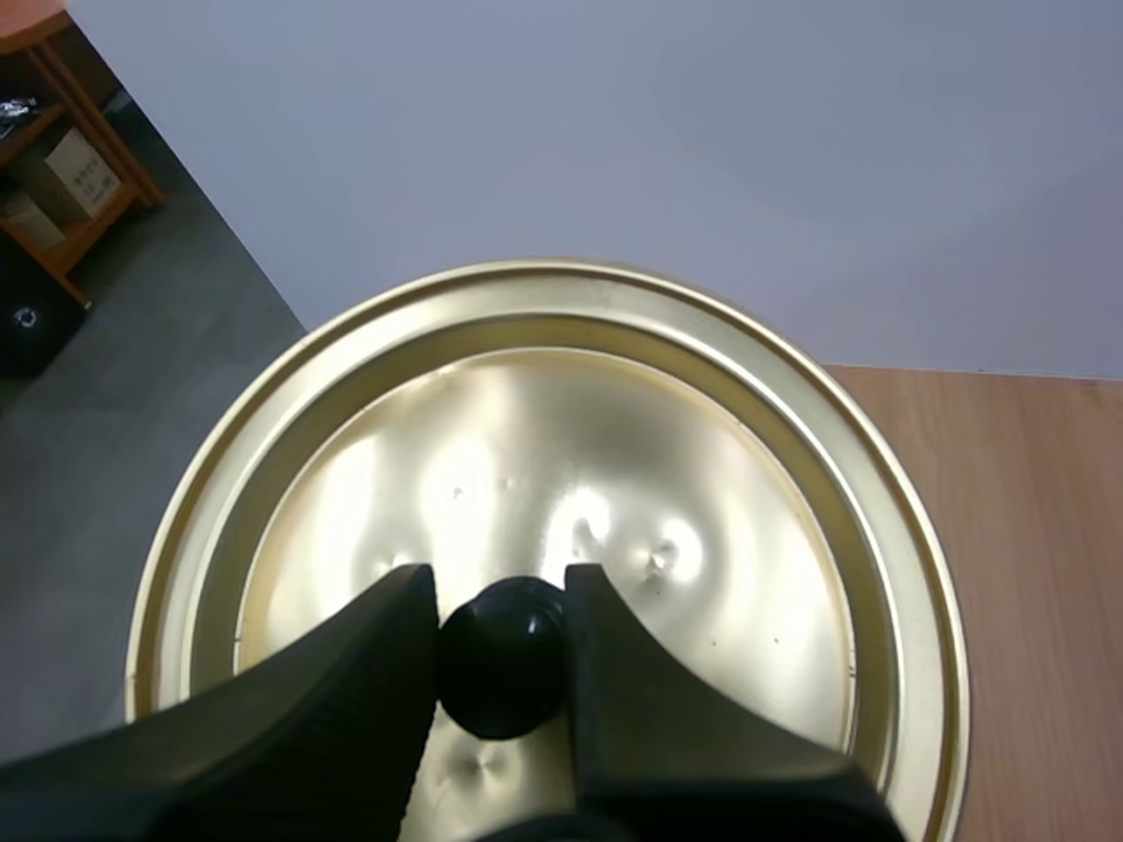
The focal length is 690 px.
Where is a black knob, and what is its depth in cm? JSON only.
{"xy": [504, 658], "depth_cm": 11.4}
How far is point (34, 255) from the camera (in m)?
1.89
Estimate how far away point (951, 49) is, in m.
0.34
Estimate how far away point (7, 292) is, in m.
1.82
